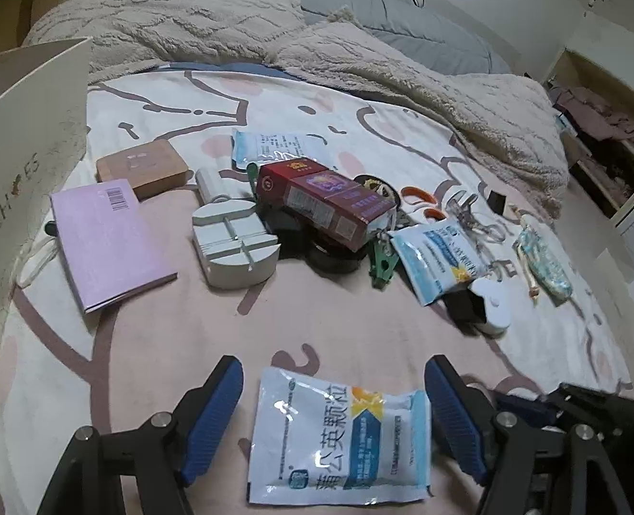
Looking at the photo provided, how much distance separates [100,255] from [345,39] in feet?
1.958

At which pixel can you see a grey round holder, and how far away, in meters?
(236, 247), 0.171 meters

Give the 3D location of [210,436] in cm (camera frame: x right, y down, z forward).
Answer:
(-3.5, 5.7, 7.8)

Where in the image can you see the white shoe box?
(4, 185)

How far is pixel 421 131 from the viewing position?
419 millimetres

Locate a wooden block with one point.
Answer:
(143,171)

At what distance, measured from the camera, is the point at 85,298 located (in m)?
0.119

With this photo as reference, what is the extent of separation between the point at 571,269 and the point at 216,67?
0.661m

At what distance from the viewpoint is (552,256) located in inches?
12.37

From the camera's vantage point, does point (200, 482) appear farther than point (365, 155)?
No

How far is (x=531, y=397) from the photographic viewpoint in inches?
6.94

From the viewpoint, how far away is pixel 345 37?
0.501 metres

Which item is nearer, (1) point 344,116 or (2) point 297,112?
(2) point 297,112

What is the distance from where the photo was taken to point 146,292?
6.00 inches

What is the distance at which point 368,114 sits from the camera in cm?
40.7

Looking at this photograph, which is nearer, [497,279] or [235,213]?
[235,213]

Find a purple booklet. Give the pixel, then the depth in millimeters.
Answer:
(109, 242), 147 millimeters

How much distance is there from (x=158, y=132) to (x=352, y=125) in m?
0.248

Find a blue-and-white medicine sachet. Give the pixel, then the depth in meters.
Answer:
(342, 439), 0.121 meters

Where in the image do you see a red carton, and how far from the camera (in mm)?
(325, 199), 182 mm

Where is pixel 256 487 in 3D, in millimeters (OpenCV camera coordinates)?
(-29, 102, 100)

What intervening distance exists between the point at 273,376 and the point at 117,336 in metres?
0.089

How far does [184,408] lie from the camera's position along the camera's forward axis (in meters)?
0.077
